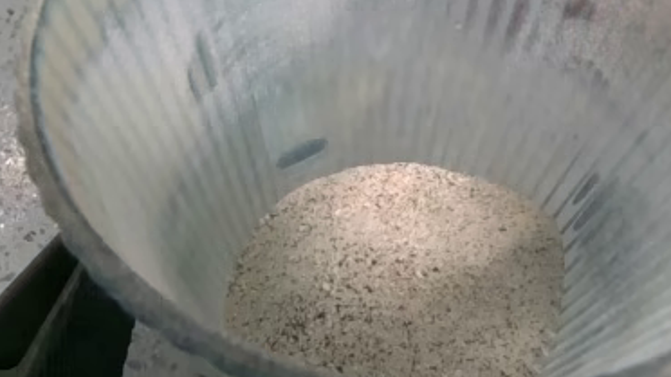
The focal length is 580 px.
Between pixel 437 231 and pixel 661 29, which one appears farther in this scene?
pixel 437 231

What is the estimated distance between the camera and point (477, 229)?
0.158 meters

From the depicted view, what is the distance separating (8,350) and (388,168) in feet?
0.368

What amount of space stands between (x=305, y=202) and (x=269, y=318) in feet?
0.113

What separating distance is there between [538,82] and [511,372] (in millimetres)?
69

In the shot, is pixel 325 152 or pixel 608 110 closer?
pixel 608 110

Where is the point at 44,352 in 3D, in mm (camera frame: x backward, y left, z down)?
(-74, 38, 22)

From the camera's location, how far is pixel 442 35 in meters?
0.136

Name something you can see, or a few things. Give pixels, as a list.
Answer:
- cup [439, 165]

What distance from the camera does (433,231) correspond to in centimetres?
15.8

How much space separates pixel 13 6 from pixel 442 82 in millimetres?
175

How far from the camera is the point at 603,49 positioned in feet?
0.379

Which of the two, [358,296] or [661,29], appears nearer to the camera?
[661,29]

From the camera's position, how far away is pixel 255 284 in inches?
5.95

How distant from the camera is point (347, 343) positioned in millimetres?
143

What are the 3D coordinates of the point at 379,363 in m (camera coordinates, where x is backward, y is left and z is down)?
(-0.141, -0.011, 0.043)

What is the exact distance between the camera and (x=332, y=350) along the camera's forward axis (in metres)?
0.142

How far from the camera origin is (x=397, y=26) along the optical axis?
0.448 ft
